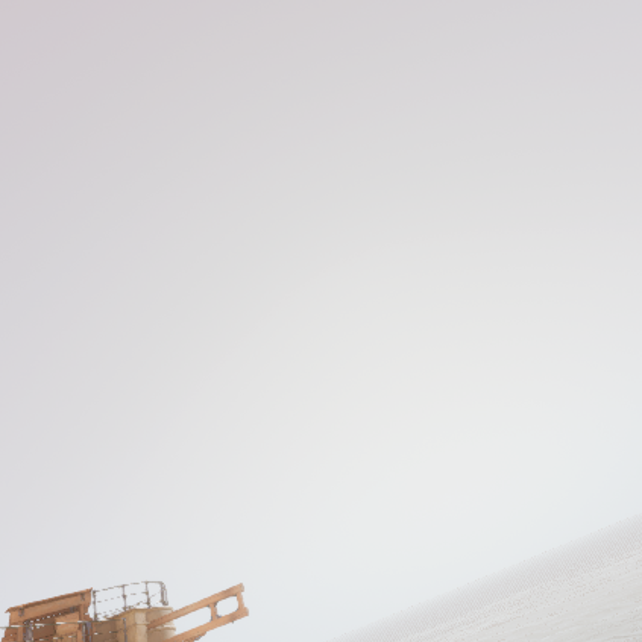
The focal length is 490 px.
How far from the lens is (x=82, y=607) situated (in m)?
16.1

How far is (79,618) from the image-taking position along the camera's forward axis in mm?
16013

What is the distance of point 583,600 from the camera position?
56.7m

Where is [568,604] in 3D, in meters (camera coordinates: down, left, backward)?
(35.62, -30.98, -58.30)

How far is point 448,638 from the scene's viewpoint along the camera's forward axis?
78044 millimetres

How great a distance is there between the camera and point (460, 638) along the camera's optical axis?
232 feet

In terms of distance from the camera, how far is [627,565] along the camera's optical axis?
75.4 meters

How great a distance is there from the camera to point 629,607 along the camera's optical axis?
133ft

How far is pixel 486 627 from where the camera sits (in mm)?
70599

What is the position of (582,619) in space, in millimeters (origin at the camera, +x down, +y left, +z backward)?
(28452, -24784, -44137)

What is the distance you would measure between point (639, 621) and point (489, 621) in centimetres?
5181

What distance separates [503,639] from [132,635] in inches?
2020

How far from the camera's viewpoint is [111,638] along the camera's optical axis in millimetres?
16363

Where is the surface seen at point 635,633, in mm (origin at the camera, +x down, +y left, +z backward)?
(21043, -21075, -31051)
